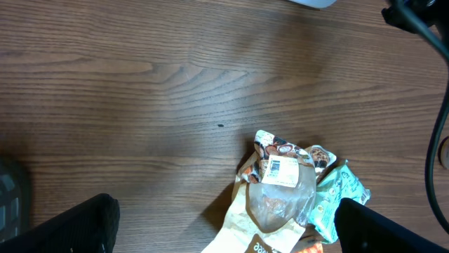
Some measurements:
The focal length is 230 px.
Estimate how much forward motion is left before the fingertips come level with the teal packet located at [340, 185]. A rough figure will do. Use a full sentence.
The teal packet located at [340, 185] lies ahead of the gripper tips, along the gripper axis, by 20 centimeters.
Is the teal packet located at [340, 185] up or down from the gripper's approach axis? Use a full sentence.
In the gripper's frame, pointing straight at the teal packet located at [340, 185] requires the gripper to move down.
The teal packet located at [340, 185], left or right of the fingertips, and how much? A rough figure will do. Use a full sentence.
Taken left-right from the claw, the teal packet located at [340, 185] is located 18 centimeters right.
